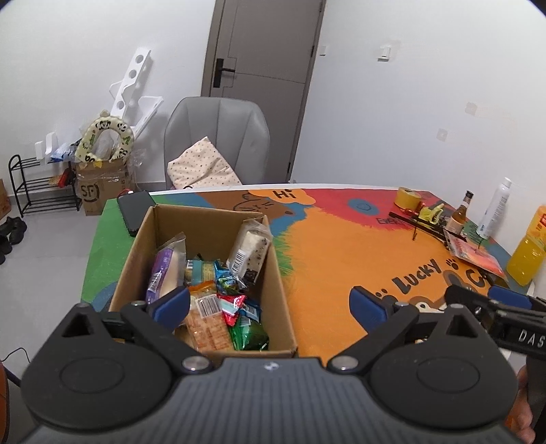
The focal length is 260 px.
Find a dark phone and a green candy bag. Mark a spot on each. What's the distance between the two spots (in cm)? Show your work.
Dark phone: at (135, 204), depth ≈ 47.3 cm
Green candy bag: at (247, 333), depth ≈ 24.1 cm
Offset across the image ≈ 29.9 cm
Depth offset = 47.3 - 24.1 = 23.2 cm
Distance = sqrt(offset across the image^2 + depth offset^2) = sqrt(29.9^2 + 23.2^2) = 37.8 cm
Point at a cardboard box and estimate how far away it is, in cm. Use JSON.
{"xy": [211, 230], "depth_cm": 34.0}
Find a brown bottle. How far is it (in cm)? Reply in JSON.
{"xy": [457, 219], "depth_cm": 59.9}
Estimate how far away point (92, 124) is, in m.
1.200
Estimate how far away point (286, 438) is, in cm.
3.6
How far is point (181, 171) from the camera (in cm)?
99.6
